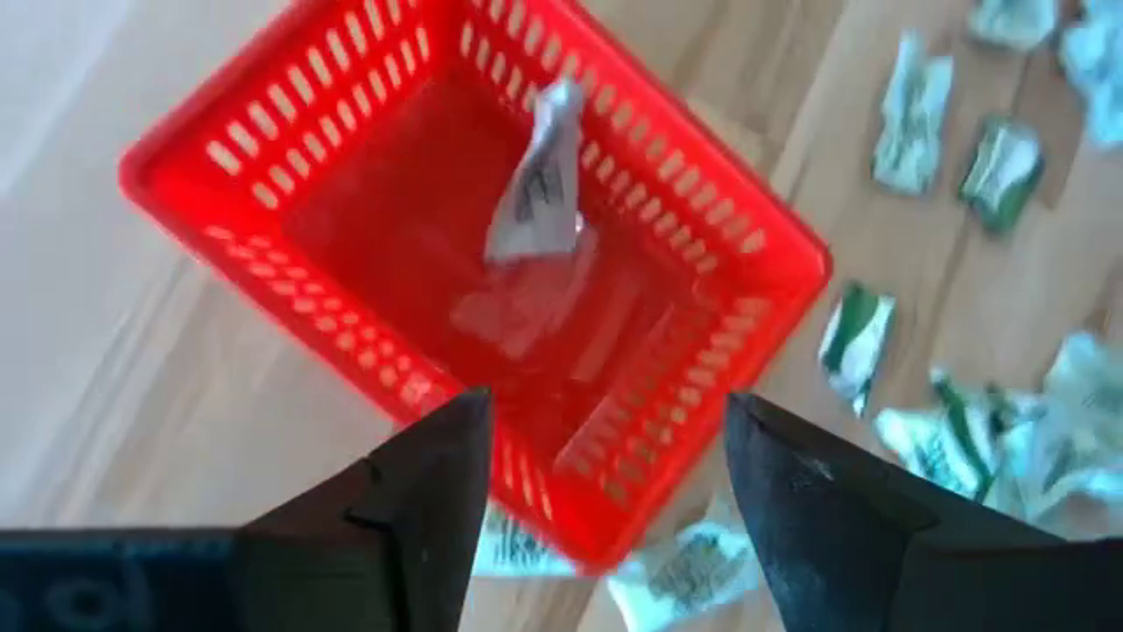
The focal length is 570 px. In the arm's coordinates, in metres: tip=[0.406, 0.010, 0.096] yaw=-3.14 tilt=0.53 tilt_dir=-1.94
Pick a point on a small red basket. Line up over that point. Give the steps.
Small red basket: pixel (321, 172)
Going straight down, the gripper lands at: (541, 414)
Offset right in the picture: about -0.074 m
Offset up in the picture: about 0.078 m
Picture right, in the arm's axes = (cos(yaw), sin(yaw)) = (cos(-3.14), sin(-3.14)) = (-1.000, -0.002)
Picture up, in the arm's axes = (-sin(yaw), cos(yaw)) = (0.002, -1.000)
Move = offset right * picture right + offset up * picture up = -0.074 * (-1.000, -0.002) + 0.078 * (0.002, -1.000) = (0.074, -0.078) m
Goal = tip + move = (0.406, 0.010) + (0.074, -0.078) = (0.480, -0.068) m
Distance to move = sqrt(0.074^2 + (-0.078)^2) = 0.108 m
Lined up to begin with (within 0.02 m)? 0.108 >= 0.02, so no
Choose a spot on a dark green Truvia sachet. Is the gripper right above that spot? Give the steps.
Dark green Truvia sachet: pixel (1008, 165)
Going straight down, the gripper lands at: (541, 414)
Offset right in the picture: about 0.204 m
Offset up in the picture: about 0.106 m
Picture right, in the arm's axes = (cos(yaw), sin(yaw)) = (cos(-3.14), sin(-3.14)) = (-1.000, -0.002)
Picture up, in the arm's axes = (-sin(yaw), cos(yaw)) = (0.002, -1.000)
Move = offset right * picture right + offset up * picture up = 0.204 * (-1.000, -0.002) + 0.106 * (0.002, -1.000) = (-0.204, -0.106) m
Goal = tip + move = (0.406, 0.010) + (-0.204, -0.106) = (0.202, -0.096) m
Distance to move = sqrt((-0.204)^2 + (-0.106)^2) = 0.230 m
Lined up (within 0.02 m)? 0.230 >= 0.02, so no
